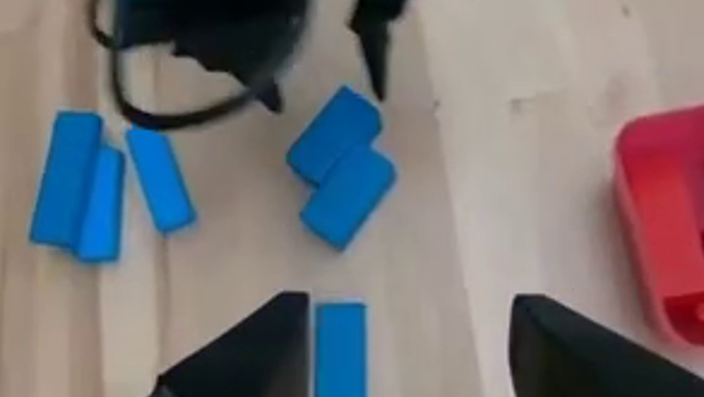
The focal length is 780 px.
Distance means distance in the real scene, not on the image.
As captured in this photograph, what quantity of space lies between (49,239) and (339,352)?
20.1 cm

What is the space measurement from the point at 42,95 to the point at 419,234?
0.30m

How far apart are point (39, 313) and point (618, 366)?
495 mm

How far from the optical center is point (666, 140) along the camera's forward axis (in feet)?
1.45

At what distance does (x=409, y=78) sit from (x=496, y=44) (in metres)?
0.06

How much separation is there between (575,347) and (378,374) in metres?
0.39

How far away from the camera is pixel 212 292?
0.50 m

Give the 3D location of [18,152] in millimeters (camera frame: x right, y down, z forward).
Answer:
(-240, -33, 553)

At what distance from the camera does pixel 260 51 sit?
1.199 ft

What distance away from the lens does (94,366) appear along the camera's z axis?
1.626 ft

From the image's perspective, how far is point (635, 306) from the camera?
0.45m

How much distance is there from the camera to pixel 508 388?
1.476 feet

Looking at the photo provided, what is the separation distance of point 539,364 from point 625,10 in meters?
0.46

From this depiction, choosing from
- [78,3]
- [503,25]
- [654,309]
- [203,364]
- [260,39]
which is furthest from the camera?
[78,3]

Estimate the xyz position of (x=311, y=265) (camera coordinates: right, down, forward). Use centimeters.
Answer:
(-2.6, 4.2, 49.2)

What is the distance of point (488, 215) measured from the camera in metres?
0.48

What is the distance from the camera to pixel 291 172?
1.682 feet

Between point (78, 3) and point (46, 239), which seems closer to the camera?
point (46, 239)

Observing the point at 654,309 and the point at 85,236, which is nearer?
the point at 654,309

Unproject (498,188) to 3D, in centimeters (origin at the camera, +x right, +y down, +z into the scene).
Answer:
(9.1, -0.6, 48.6)

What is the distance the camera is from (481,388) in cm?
45.2

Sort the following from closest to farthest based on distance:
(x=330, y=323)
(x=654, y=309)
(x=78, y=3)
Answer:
1. (x=654, y=309)
2. (x=330, y=323)
3. (x=78, y=3)
